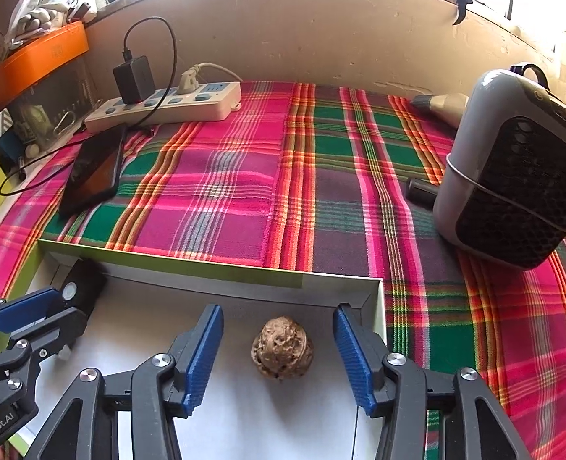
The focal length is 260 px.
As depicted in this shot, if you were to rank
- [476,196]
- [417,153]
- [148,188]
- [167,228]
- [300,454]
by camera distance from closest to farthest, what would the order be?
1. [300,454]
2. [476,196]
3. [167,228]
4. [148,188]
5. [417,153]

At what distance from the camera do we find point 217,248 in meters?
0.167

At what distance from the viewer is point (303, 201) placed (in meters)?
0.194

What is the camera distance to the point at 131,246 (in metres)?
0.168

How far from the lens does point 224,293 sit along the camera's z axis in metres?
0.140

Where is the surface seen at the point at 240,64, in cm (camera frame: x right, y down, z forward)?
(-7.0, -28.4, 37.2)

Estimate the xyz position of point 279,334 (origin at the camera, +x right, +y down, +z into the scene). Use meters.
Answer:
(-0.001, 0.045, 0.105)

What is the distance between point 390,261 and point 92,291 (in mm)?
197

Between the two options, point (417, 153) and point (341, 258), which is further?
point (417, 153)

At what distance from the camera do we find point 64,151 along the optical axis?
0.956ft

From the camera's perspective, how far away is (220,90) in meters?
0.288

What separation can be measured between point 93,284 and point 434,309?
0.220m

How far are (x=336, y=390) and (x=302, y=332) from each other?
0.127ft

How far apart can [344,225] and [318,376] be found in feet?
0.338

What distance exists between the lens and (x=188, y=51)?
1.164 feet

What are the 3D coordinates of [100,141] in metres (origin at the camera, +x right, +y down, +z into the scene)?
(-0.237, -0.120, 0.262)

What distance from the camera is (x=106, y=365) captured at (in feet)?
0.371

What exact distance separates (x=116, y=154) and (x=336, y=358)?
28.7 centimetres

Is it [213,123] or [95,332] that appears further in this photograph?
[213,123]

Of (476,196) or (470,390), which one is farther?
(476,196)

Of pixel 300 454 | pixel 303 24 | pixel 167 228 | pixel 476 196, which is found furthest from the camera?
pixel 303 24

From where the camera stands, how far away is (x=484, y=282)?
14.4cm
